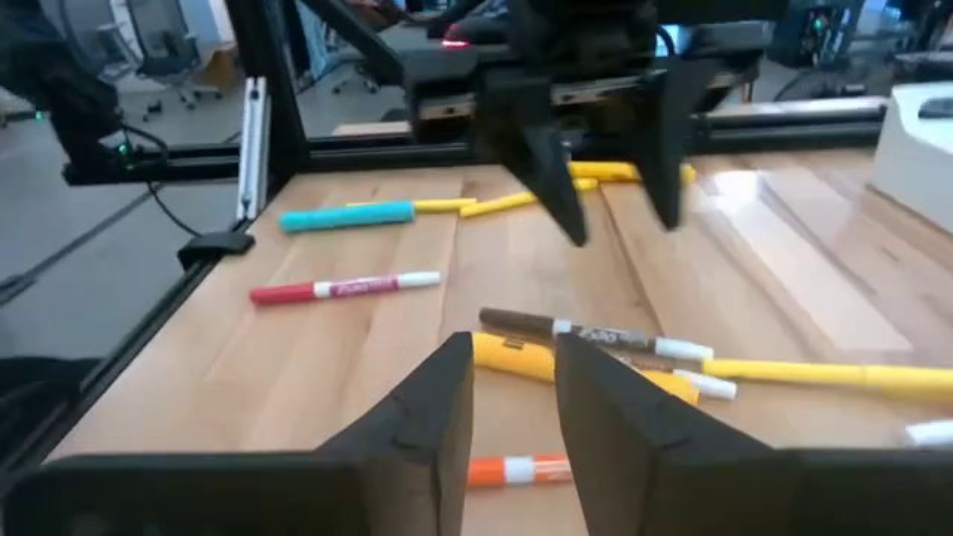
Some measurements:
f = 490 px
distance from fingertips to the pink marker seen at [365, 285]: 10 inches
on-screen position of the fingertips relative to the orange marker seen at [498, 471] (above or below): above
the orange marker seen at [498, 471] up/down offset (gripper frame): down by 4 inches
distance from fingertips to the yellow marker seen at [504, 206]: 13 inches
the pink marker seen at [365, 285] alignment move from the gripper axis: left by 3 inches; down by 3 inches
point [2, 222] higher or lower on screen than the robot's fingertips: higher
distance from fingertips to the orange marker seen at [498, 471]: 5 inches
